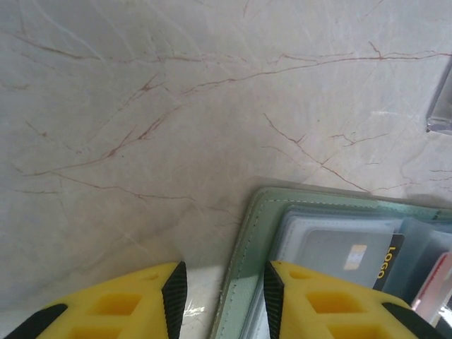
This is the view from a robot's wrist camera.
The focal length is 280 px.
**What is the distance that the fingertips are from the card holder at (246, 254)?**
0.010 metres from the fingertips.

